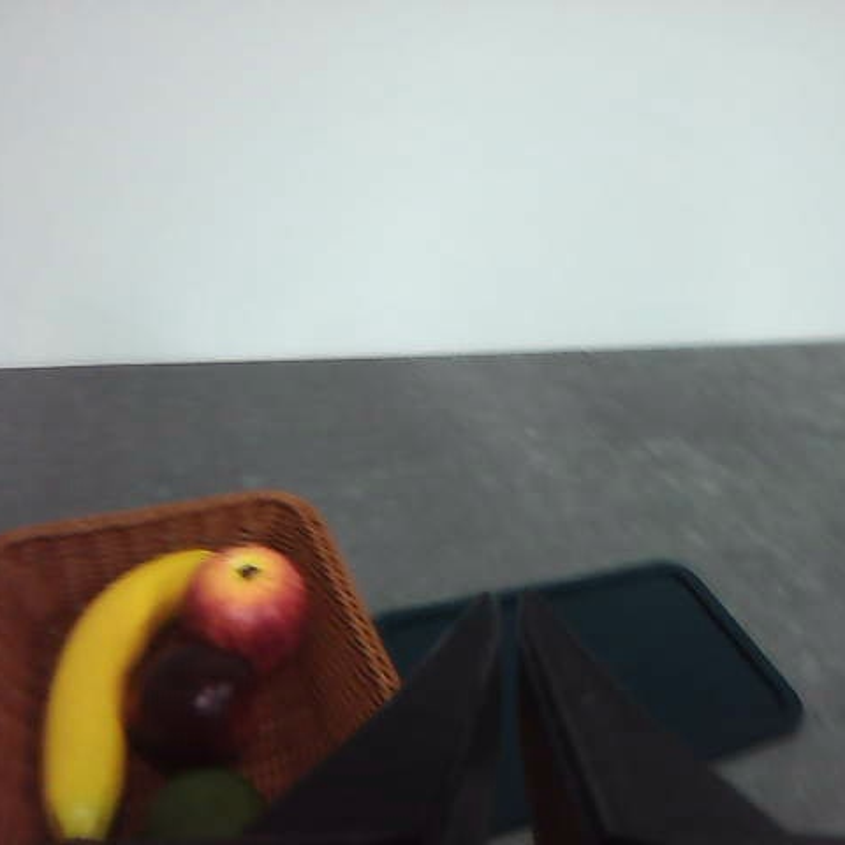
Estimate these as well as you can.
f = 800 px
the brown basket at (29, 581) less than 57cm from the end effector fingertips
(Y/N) Y
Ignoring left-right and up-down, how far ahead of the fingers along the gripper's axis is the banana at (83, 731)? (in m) 0.200
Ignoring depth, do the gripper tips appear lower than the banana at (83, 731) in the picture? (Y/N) N
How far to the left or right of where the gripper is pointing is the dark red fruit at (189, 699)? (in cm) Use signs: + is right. -15.5
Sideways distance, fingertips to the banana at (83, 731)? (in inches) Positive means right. -8.0
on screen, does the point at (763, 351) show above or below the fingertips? above
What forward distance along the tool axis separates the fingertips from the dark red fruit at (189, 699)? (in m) 0.211
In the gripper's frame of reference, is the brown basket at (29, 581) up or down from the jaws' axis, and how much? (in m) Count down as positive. 0.176
